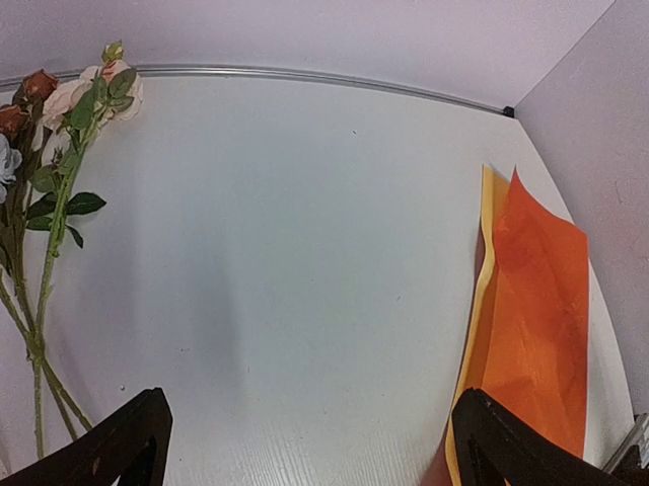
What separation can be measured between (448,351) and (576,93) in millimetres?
624

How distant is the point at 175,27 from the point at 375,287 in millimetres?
416

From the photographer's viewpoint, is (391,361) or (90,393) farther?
(391,361)

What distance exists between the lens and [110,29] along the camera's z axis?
1.125 ft

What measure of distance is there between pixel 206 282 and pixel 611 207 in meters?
0.714

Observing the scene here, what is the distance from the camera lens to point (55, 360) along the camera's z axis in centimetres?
22.2

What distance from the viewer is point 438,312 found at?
362mm

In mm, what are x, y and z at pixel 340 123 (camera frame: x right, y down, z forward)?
(33, -155, 451)

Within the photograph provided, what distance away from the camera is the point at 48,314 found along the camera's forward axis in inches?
9.26

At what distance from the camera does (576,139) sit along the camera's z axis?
564 millimetres

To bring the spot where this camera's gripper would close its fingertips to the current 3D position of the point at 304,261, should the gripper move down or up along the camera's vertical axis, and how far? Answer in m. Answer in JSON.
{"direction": "up", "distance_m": 0.027}

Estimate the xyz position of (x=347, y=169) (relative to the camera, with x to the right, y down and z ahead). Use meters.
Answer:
(0.038, -0.082, 0.414)

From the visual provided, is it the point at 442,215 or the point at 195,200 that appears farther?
the point at 442,215

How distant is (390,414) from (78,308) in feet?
0.990

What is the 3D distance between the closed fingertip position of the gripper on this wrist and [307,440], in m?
0.209

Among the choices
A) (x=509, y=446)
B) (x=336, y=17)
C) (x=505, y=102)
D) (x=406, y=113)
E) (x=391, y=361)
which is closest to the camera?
(x=509, y=446)

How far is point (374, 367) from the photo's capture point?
0.311m

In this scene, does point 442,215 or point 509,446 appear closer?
point 509,446

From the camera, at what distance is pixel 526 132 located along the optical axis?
0.683 meters

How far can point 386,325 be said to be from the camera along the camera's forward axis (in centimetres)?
33.6

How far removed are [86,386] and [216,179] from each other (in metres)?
0.239

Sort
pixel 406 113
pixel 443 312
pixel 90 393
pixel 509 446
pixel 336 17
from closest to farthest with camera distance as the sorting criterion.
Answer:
pixel 509 446
pixel 90 393
pixel 443 312
pixel 336 17
pixel 406 113

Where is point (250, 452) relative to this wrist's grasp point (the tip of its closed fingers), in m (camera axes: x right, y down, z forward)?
(-0.054, 0.126, 0.150)

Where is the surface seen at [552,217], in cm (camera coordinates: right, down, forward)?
(43.4, -3.6, 53.3)

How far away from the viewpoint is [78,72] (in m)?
0.369

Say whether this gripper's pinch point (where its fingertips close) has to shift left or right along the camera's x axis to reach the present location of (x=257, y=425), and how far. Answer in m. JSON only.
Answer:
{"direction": "left", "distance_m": 0.049}

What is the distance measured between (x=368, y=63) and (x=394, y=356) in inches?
17.77
